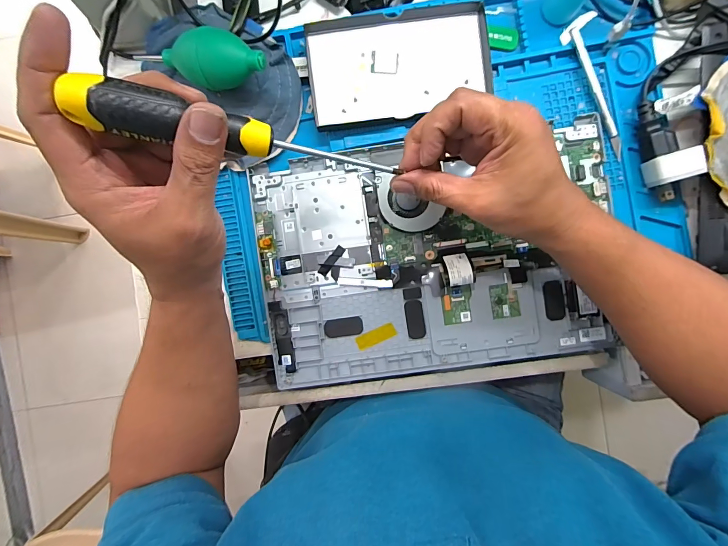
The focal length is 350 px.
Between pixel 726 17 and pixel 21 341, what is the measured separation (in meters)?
1.808

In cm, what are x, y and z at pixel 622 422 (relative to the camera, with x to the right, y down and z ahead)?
(77.1, 44.6, 105.4)

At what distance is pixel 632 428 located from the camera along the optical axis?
3.390ft

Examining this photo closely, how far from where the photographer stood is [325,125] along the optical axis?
363 millimetres

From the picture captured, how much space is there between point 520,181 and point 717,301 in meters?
0.171

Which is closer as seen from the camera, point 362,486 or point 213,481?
point 362,486

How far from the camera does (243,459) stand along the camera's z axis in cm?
114.6

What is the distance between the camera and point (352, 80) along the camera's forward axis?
361 mm

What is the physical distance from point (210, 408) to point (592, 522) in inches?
11.65

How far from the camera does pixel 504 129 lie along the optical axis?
0.228m

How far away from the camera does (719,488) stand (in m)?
0.227

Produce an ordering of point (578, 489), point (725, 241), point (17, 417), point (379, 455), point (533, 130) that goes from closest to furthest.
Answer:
point (533, 130) < point (578, 489) < point (379, 455) < point (725, 241) < point (17, 417)

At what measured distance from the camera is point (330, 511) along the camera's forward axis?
0.850 feet

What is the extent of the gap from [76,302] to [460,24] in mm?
1429

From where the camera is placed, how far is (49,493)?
4.339 ft

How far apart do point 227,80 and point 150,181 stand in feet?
0.500

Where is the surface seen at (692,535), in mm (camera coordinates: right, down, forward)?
(193, 154, 207)

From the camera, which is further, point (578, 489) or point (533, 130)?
point (578, 489)

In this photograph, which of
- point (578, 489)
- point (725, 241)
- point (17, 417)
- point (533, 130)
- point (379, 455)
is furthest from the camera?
point (17, 417)

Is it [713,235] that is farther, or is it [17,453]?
[17,453]

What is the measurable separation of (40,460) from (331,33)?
5.731ft

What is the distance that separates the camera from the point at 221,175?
374mm

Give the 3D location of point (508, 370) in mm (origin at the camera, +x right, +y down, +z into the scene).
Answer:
(161, 108, 393)
